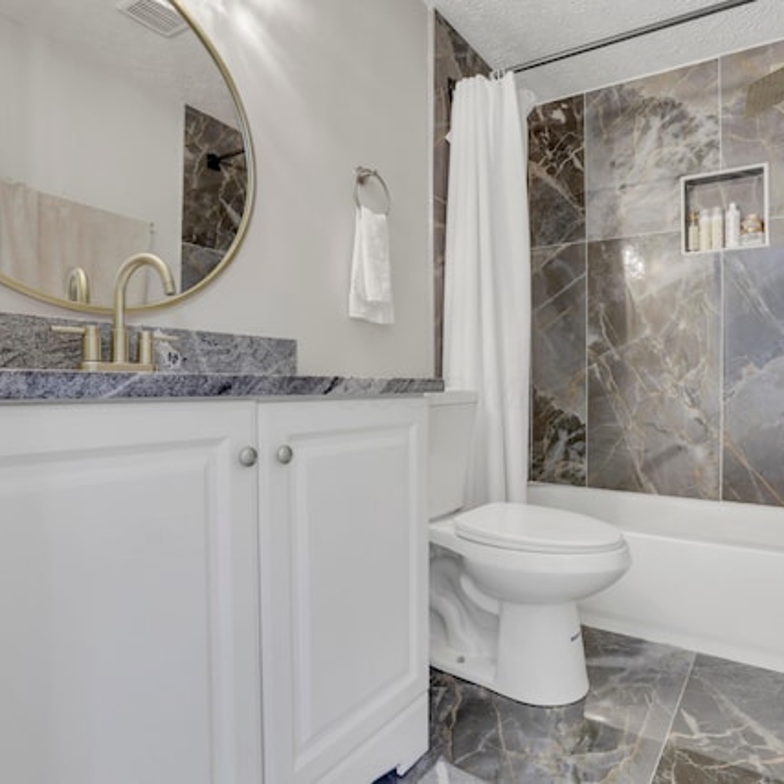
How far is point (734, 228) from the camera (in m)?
2.453
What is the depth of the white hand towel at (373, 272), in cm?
182.6
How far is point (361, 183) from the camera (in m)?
1.864
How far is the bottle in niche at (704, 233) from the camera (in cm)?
250.8
